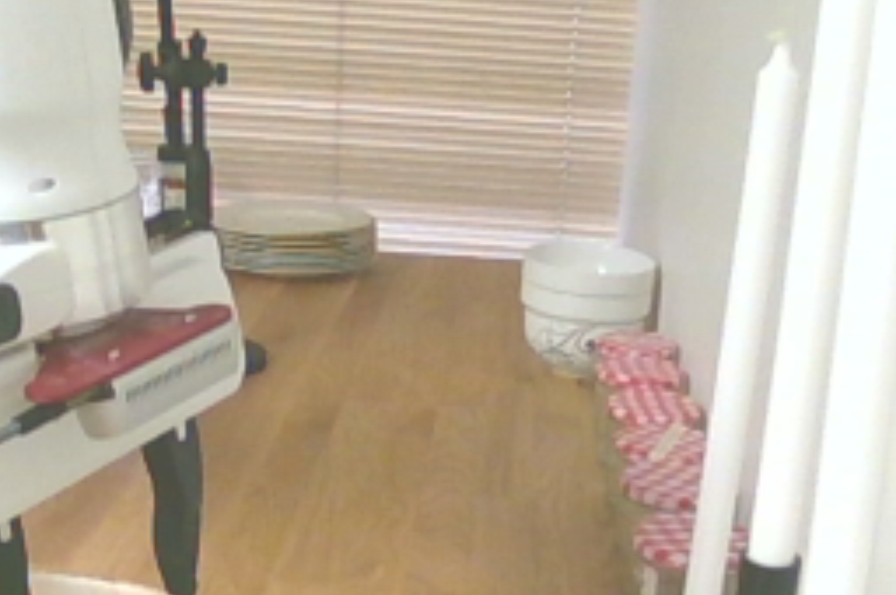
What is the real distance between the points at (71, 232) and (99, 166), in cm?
2.9
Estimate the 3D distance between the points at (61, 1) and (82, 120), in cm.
4.5
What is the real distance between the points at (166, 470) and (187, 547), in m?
0.046
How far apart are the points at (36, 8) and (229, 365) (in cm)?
20.8
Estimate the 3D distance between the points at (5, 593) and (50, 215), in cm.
16.8
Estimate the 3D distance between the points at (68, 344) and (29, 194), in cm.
6.8
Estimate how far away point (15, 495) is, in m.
0.573
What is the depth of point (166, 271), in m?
0.616
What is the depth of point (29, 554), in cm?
59.4
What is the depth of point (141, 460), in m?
0.659
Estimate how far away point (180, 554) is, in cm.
67.2
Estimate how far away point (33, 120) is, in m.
0.518
